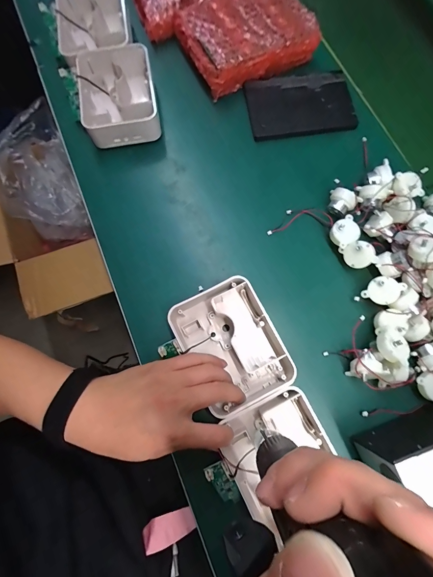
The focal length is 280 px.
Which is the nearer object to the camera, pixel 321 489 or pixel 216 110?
pixel 321 489

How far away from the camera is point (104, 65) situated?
0.409 metres

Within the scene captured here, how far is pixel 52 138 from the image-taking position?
2.657ft

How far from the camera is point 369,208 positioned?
13.99 inches

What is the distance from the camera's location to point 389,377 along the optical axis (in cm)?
29.6

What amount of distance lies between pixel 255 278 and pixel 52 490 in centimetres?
32.5

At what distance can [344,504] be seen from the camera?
0.338 feet

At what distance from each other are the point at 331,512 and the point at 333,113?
18.09 inches

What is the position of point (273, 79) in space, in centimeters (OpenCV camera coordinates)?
(8.5, -30.7, 41.5)

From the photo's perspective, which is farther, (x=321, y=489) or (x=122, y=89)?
(x=122, y=89)

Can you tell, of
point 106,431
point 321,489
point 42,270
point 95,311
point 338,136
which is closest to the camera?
point 321,489

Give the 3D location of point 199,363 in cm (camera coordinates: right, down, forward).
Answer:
(-1.6, 7.5, 27.5)

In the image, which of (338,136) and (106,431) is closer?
(106,431)

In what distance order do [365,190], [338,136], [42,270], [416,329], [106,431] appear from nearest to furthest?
[106,431], [416,329], [365,190], [338,136], [42,270]

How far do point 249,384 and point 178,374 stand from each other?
9.5cm

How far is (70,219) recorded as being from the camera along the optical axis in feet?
2.769

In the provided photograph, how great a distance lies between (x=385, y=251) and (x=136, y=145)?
14.26 inches

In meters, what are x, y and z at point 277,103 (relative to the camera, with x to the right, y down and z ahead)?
(0.087, -0.264, 0.402)

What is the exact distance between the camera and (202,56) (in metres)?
0.389

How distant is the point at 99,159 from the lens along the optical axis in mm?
417

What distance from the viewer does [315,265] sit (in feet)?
1.166

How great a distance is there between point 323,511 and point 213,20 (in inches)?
21.34

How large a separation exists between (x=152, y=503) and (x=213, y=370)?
8.66 inches
